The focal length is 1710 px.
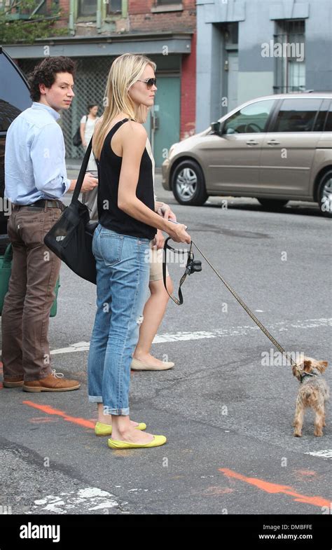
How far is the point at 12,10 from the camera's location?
162 feet

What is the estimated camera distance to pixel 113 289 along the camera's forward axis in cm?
872

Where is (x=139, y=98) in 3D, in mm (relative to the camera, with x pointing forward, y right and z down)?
(8585, -135, -886)

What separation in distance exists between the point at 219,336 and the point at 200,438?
14.1 feet

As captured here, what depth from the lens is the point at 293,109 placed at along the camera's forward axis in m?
27.8

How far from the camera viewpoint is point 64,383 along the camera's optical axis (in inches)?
422

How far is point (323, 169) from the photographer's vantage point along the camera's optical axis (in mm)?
27086

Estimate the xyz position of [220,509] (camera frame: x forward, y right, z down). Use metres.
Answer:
(7.33, 0.24, 1.01)

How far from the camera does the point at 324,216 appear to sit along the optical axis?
27.9 m

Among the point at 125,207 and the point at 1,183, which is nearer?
the point at 125,207

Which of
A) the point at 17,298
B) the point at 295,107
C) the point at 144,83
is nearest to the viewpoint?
the point at 144,83

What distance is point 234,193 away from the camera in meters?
29.2

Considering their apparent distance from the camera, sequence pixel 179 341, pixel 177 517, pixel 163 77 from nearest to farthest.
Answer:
pixel 177 517 → pixel 179 341 → pixel 163 77

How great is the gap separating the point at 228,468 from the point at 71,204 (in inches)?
71.0

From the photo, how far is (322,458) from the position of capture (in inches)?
336

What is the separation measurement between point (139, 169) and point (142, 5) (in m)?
39.7

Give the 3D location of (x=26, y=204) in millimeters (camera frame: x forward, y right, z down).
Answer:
(10398, -846, -430)

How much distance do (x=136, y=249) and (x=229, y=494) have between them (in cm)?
154

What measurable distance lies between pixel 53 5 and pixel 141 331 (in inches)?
1543

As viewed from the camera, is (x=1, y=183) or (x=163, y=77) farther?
(x=163, y=77)

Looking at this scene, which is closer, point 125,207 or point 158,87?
point 125,207

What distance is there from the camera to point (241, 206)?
1214 inches

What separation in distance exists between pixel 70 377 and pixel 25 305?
83 centimetres
